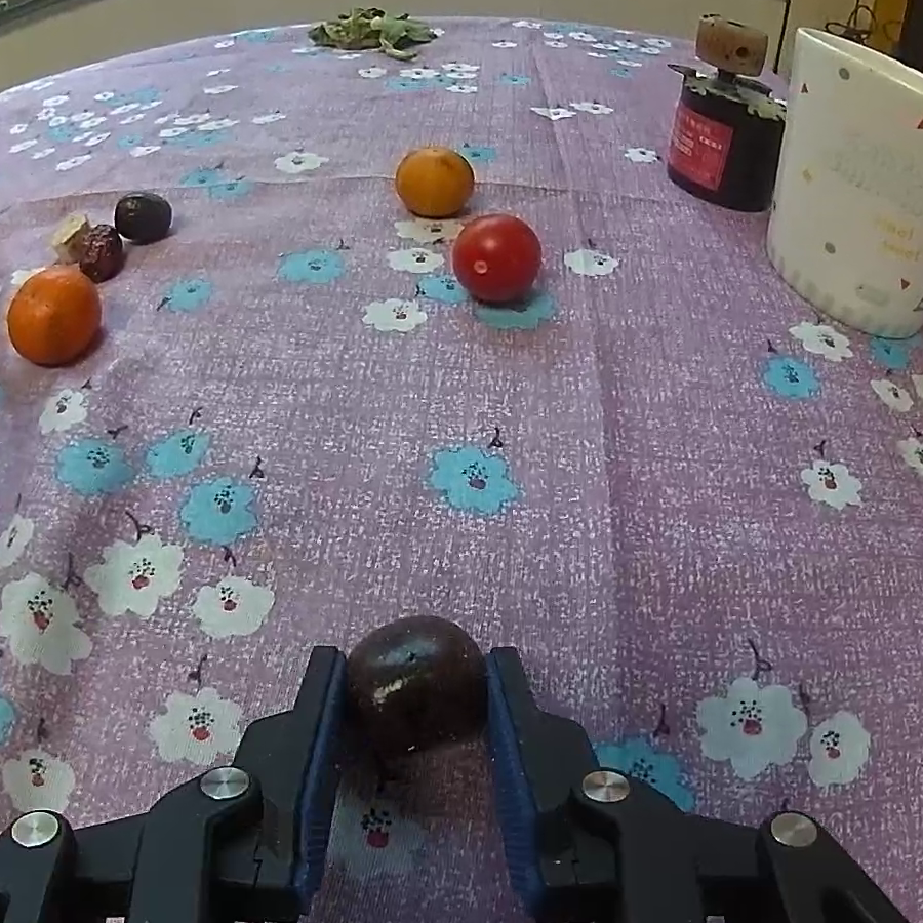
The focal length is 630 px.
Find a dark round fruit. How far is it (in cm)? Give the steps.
Location: (414, 672)
Endpoints: (400, 620), (432, 746)
Apparent size = sqrt((432 - 400)**2 + (746 - 620)**2) = 130 px
Real size ~ 2.4 cm
Distance = focal length * real size / apparent size = 630 * 2.4 / 130 = 11.6 cm
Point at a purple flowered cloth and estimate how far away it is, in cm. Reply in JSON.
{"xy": [813, 565], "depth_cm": 13.7}
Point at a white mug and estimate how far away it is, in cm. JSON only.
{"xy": [893, 172], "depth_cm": 14.1}
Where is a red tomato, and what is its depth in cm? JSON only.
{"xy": [494, 251], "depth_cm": 18.5}
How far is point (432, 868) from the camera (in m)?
0.105
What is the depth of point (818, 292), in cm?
19.8
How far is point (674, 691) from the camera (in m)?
0.123
